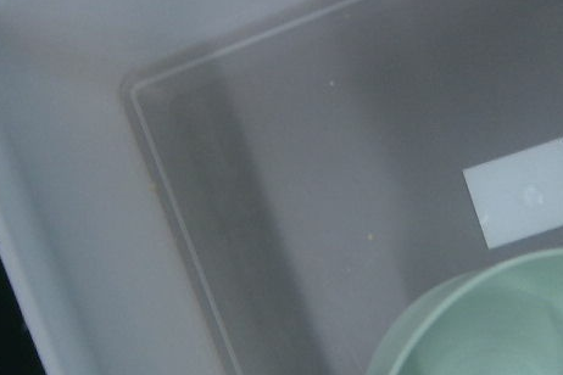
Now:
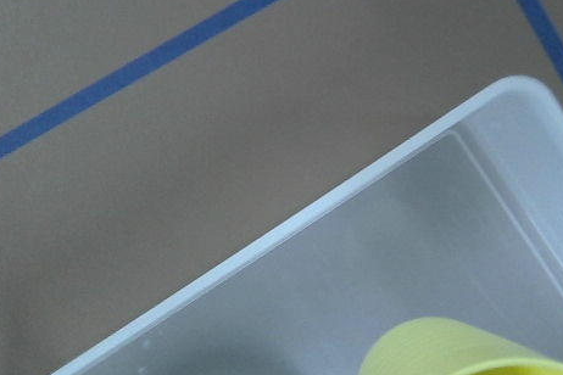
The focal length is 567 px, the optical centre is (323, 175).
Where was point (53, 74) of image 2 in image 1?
out of view
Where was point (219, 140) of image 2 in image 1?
out of view
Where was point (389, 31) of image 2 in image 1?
out of view
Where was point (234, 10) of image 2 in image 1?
out of view
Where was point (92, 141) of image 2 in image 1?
out of view
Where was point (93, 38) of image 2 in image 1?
out of view
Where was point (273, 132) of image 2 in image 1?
out of view
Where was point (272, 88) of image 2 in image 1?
out of view
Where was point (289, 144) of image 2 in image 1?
out of view
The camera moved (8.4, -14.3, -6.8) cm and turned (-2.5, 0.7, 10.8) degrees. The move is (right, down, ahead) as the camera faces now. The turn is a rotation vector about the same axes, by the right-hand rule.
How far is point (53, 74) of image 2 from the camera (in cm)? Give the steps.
In image 1: out of view, so can't triangulate
Estimated depth ≈ 29.9 cm
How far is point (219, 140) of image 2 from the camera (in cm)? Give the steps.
In image 1: out of view, so can't triangulate
Estimated depth ≈ 30.1 cm
